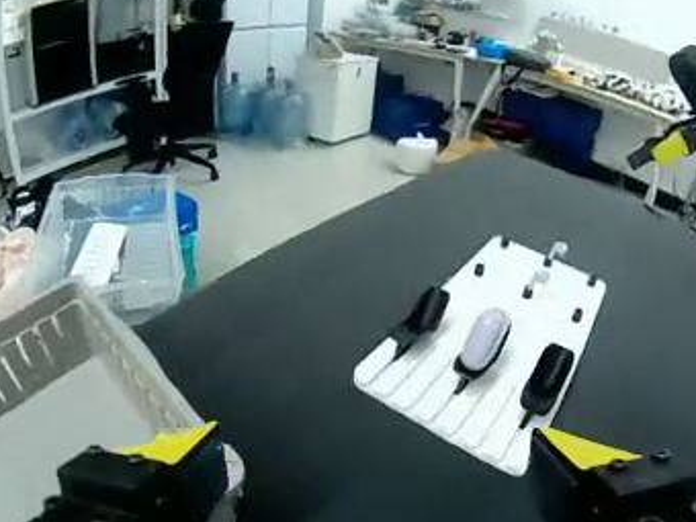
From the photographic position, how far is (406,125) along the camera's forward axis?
302.6cm

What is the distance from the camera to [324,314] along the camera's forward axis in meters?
0.412

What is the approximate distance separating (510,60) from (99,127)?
2840 millimetres

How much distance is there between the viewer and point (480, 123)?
2806 millimetres

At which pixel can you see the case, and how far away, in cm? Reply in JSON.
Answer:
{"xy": [482, 342], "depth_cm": 31.1}

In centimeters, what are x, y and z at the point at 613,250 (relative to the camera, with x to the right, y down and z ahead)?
(37.9, -1.7, 53.7)

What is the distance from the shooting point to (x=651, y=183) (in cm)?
233.5

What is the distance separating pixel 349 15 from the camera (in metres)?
3.404

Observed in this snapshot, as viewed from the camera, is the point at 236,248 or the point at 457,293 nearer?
the point at 457,293

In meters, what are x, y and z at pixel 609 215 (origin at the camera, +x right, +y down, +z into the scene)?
(0.438, -0.079, 0.633)

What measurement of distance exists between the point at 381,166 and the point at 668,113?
1899 millimetres

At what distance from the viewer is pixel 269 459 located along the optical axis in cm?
28.1

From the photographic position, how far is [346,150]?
2.920 metres

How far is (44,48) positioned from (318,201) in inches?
80.40

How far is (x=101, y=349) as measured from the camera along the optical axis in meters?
0.325

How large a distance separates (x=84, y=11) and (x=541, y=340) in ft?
9.794

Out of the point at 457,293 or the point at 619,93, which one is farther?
the point at 619,93
